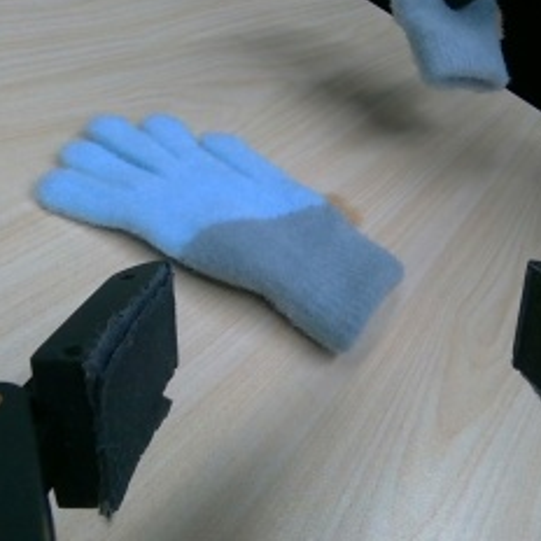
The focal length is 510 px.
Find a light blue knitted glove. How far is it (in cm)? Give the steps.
Position in the image: (185, 190)
Endpoints: (77, 140), (386, 295)
Span in pixels = √((386 - 77)² + (295 - 140)²) = 346 px
Real span ≈ 13.1 cm
Depth = focal length × real span / span in pixels = 510 × 13.1 / 346 = 19.3 cm
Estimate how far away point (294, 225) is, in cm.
19.3
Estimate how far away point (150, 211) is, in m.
0.176
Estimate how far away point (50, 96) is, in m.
0.214
